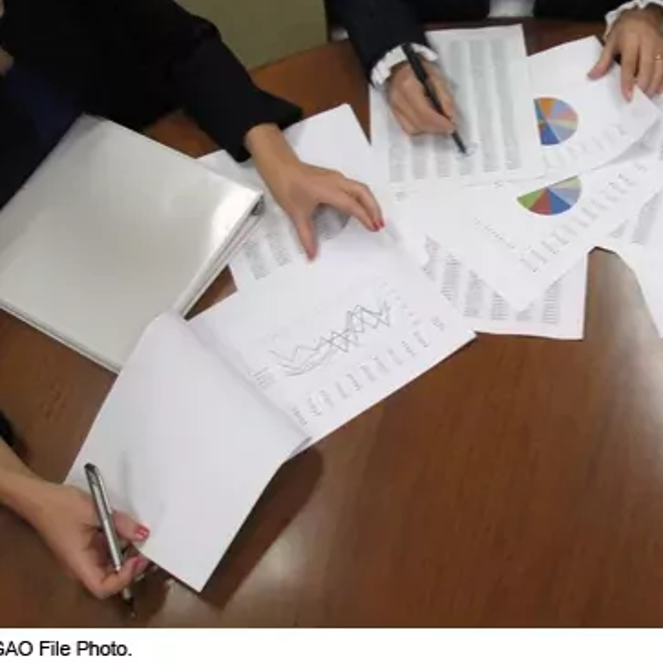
longest extent of the ballpoint pen at [106, 526]:
14cm.
the document with graph at [335, 331] distance to camera:
145cm.
the document with graph at [335, 331] width across:
23cm.
the shirt cuff at [643, 4] camera distance:
169cm.
